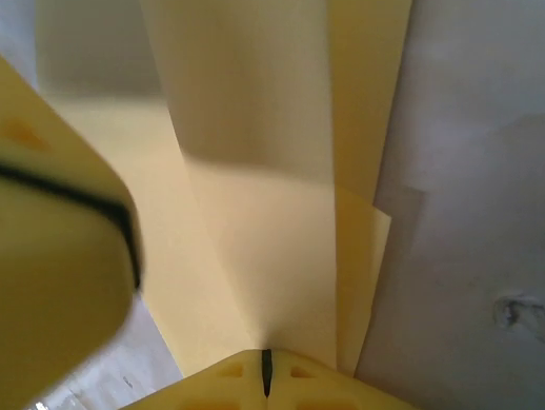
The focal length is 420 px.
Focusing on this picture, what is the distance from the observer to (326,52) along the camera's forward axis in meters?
0.065

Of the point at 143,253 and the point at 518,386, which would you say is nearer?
the point at 518,386

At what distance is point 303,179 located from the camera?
7.4 cm

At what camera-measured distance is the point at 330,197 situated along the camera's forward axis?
0.071 meters

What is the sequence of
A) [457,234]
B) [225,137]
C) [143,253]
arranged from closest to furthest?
[457,234] < [225,137] < [143,253]

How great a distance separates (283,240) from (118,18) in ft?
0.204

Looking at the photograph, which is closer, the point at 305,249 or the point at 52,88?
the point at 305,249

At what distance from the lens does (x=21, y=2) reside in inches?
4.64

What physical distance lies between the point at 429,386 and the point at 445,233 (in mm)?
28

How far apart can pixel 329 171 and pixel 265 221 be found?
0.061ft

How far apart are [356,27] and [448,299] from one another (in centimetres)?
4.3

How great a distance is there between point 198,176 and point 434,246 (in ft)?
0.167

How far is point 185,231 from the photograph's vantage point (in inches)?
3.91

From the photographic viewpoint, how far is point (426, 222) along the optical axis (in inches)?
2.48

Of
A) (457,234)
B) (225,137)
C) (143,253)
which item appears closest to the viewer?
(457,234)

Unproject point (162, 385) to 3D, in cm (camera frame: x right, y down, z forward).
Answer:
(-3.5, 5.7, 13.0)

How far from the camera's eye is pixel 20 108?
0.153ft

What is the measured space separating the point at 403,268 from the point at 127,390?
0.123 m

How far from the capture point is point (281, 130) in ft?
0.241

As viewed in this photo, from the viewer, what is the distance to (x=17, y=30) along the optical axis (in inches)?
4.88

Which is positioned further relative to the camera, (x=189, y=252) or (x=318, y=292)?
(x=189, y=252)

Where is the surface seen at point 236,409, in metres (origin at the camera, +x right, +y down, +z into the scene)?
(-0.006, 0.035, 0.069)

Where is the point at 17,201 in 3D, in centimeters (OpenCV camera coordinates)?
(-2.3, 0.0, 3.6)
